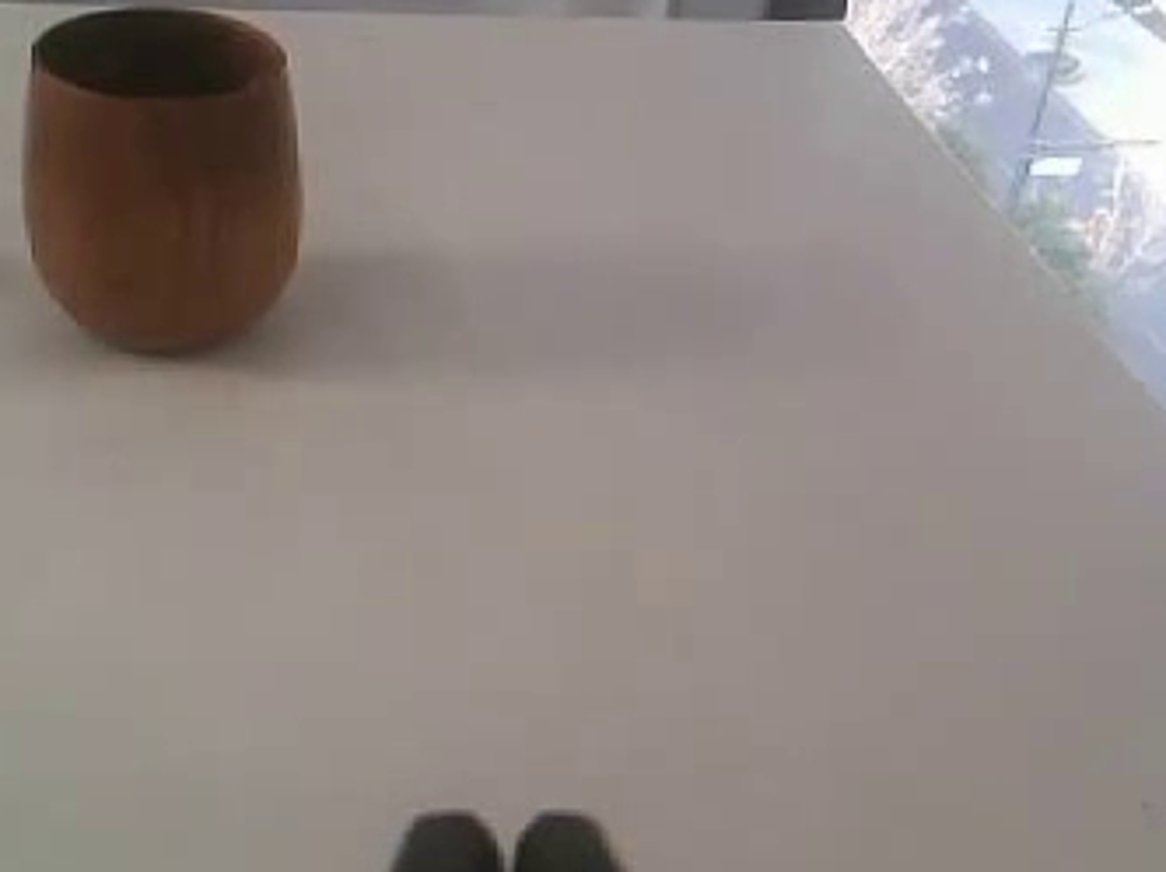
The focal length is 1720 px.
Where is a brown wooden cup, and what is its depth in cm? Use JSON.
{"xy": [162, 124], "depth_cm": 44.3}
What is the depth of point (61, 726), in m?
0.367
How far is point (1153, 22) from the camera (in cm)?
204.6
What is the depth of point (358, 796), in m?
0.358
